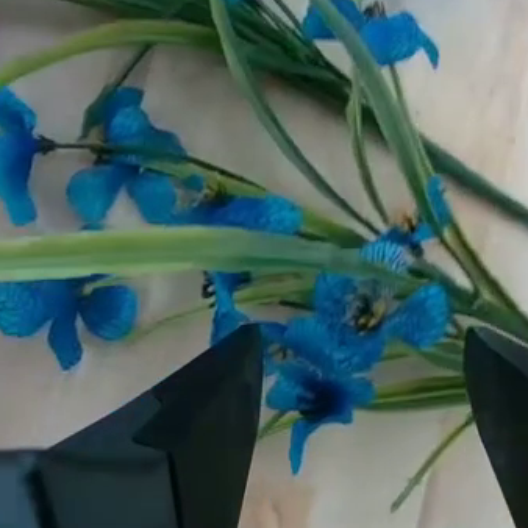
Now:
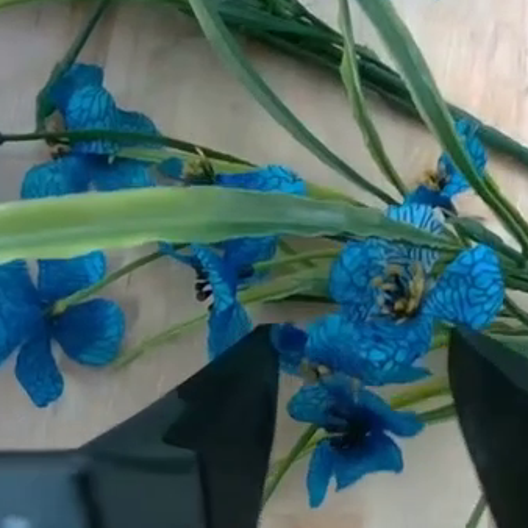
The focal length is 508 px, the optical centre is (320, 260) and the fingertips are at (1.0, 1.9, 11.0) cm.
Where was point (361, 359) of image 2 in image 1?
[324, 355]
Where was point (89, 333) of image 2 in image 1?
[108, 313]
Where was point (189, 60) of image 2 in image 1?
[216, 88]
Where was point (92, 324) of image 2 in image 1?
[111, 305]
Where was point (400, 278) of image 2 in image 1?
[368, 298]
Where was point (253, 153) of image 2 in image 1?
[261, 171]
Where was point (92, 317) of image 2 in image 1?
[112, 300]
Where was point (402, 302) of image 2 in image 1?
[365, 318]
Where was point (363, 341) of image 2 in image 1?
[330, 341]
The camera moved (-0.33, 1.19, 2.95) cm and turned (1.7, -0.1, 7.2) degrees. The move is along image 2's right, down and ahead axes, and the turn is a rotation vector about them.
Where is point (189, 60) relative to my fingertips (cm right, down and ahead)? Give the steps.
Same point in image 1: (216, 88)
Lens distortion: small
Corrected for the turn = (216, 88) rotated by (-1.7, 0.1, -7.2) degrees = (198, 119)
Shift in y = 119 − 60 = 59 px
Pixels from centre = 119 − 260 = -141 px
Depth = (focal length × move down − pixels from centre × move ahead) / shift = (508 × 1.19 − (-141) × 2.95) / 59 = (604.52 − (-415.95)) / 59 = 1020.47 / 59 = 17.3 cm
Right of the camera = (x − centre x) × depth / focal length = (189 − 320) × 17.3 / 508 = -4.5 cm
Down from the camera = (y − centre y) × depth / focal length = (60 − 260) × 17.3 / 508 = -6.8 cm
Offset = (right, down, depth) − fingertips = (-4.5, -6.8, 17.3) − (1.0, 1.9, 11.0) = (-5.5, -8.7, 6.3) cm
Between the fingers? no
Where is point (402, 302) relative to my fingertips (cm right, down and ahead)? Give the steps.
Same point in image 1: (365, 318)
Lens distortion: small
Corrected for the turn = (365, 318) rotated by (-1.7, 0.1, -7.2) degrees = (374, 327)
Shift in x = 374 − 402 = -28 px
Pixels from centre = 374 − 320 = 54 px
Depth = (focal length × move right − pixels from centre × move ahead) / shift = (508 × (-0.33) − 54 × 2.95) / (-28) = (-167.64 − 159.3) / (-28) = -326.94 / (-28) = 11.7 cm
Right of the camera = (x − centre x) × depth / focal length = (402 − 320) × 11.7 / 508 = 1.9 cm
Down from the camera = (y − centre y) × depth / focal length = (302 − 260) × 11.7 / 508 = 1.0 cm
Offset = (right, down, depth) − fingertips = (1.9, 1.0, 11.7) − (1.0, 1.9, 11.0) = (0.9, -0.9, 0.7) cm
Between the fingers? maybe
